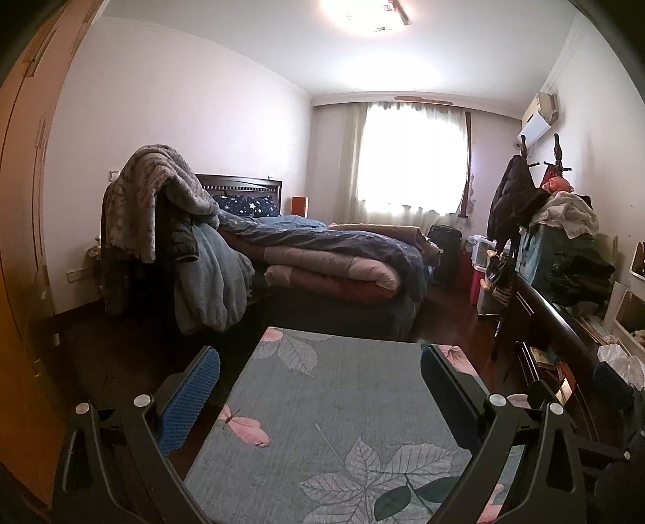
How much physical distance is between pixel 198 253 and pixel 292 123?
3199 millimetres

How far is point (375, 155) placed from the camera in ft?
10.23

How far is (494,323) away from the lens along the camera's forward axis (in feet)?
6.26

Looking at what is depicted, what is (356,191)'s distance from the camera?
3363 millimetres

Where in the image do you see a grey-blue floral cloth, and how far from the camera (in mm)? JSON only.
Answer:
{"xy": [331, 403], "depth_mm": 429}

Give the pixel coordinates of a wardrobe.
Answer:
(24, 202)

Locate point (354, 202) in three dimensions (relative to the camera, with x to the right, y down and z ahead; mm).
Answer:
(513, -1072, 3423)

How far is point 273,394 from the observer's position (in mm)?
437

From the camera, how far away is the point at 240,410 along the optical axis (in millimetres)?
384

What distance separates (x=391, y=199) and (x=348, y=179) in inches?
27.38

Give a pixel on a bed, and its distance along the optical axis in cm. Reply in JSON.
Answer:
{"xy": [323, 258], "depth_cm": 93.0}

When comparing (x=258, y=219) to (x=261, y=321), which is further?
(x=258, y=219)

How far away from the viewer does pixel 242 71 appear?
2021 mm

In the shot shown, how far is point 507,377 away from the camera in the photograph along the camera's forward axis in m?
0.98

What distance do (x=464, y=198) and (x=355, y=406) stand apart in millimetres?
3174

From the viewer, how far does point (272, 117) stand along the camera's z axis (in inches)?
106.26

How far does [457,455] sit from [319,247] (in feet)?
2.71

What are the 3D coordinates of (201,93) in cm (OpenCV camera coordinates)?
(-116.0, -182.1, 173.6)

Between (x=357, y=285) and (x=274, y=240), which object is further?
(x=274, y=240)

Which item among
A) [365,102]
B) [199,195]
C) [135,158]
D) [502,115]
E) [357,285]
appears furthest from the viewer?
[365,102]
